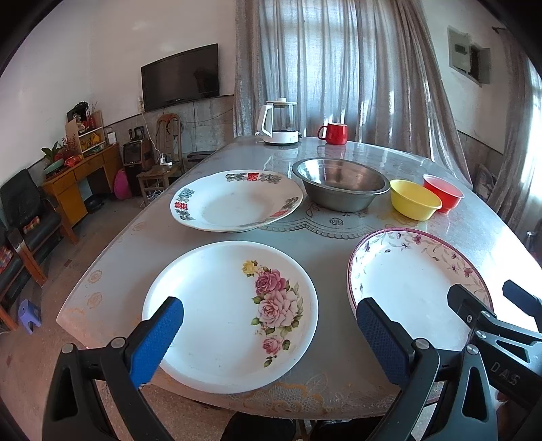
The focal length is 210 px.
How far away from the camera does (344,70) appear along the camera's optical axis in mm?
1306

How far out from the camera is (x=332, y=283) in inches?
8.18

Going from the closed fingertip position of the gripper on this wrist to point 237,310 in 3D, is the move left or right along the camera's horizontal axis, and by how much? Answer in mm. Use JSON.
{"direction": "left", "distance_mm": 28}

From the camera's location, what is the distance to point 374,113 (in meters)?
1.48

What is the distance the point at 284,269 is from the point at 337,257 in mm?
79

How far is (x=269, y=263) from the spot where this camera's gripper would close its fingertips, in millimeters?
77

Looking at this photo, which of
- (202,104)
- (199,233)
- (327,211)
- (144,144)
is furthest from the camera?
(144,144)

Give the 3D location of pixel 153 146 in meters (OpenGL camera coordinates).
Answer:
(-1.360, 1.066, -2.012)

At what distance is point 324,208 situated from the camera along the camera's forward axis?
1.095 feet

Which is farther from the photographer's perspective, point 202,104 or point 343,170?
point 202,104

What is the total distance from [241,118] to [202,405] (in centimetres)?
206.7

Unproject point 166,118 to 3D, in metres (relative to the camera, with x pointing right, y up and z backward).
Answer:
(-1.126, 1.298, -1.813)

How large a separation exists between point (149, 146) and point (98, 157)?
744 millimetres

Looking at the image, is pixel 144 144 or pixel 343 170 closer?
pixel 343 170

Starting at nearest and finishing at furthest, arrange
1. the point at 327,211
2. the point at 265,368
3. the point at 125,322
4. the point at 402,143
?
the point at 265,368
the point at 125,322
the point at 327,211
the point at 402,143

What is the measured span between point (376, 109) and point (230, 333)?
2.06 meters

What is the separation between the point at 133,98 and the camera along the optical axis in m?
1.69

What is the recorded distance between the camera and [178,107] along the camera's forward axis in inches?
69.93

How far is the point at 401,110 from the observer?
1.32 m

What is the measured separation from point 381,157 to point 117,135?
299.7 centimetres

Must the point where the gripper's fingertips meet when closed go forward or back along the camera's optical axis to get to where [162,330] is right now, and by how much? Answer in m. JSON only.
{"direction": "back", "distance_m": 0.051}

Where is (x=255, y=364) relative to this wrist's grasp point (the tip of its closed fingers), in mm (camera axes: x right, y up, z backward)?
(-10, -61, -6)

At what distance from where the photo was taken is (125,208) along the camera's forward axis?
1.99 meters

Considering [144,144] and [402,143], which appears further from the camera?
[144,144]

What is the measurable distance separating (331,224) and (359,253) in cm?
9.2

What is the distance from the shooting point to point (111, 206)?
6.758 ft

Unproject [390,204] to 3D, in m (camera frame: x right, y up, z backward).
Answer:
(0.235, 0.063, -0.354)
